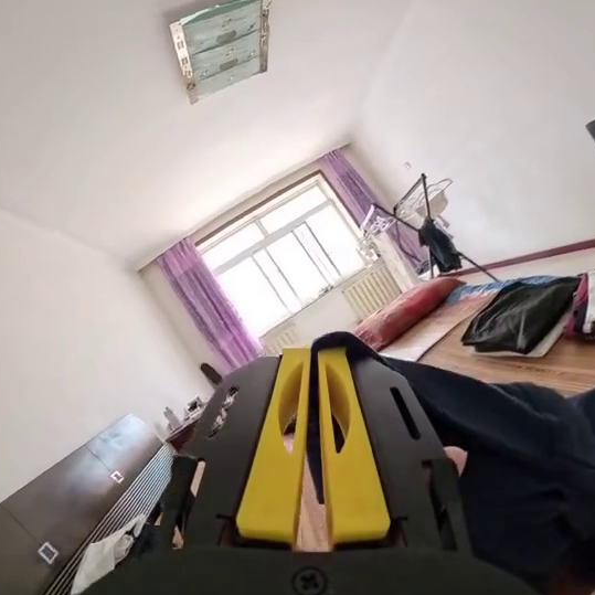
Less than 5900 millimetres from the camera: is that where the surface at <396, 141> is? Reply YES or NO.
YES
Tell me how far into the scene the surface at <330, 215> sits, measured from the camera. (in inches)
It's 228.0 inches away.
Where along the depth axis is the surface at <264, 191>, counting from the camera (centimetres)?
Around 561.0 centimetres.
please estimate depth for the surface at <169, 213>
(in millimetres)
4436 millimetres or so.
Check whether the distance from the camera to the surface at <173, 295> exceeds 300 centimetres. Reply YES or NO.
YES
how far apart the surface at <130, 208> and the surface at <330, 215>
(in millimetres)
The distance is about 3485 millimetres.
